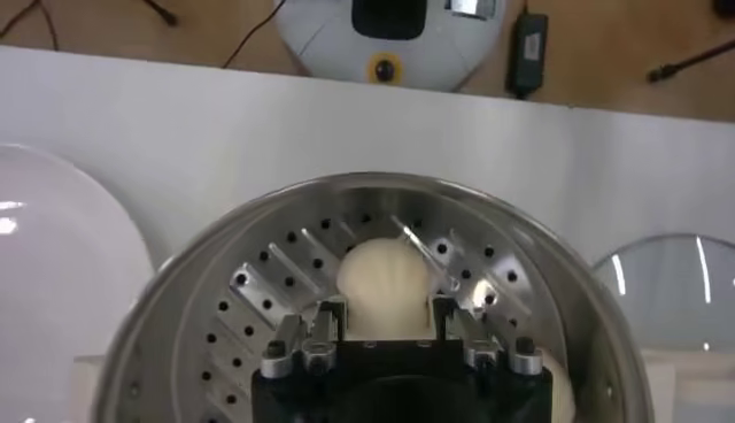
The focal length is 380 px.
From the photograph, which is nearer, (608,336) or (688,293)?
(608,336)

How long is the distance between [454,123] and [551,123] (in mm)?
107

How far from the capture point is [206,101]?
39.2cm

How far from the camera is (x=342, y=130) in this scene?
400mm

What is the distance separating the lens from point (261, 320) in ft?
0.880

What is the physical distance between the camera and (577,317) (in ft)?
0.779

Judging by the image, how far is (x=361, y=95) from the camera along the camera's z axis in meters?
0.398

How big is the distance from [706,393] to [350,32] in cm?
86.1

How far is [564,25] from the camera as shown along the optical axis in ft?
3.716

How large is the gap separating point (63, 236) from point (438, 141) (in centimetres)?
40.4

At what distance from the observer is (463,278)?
266 mm

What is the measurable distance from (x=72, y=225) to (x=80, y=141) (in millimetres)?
87

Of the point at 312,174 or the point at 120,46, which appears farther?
the point at 120,46

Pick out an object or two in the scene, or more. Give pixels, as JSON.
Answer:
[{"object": "steamed baozi", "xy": [387, 287]}]

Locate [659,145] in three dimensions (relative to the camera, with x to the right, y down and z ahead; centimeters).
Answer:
(31.9, -8.0, 41.2)

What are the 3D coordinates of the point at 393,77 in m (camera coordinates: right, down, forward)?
(0.053, -0.327, 0.878)

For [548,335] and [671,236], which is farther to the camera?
[671,236]

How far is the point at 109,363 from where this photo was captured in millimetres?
191
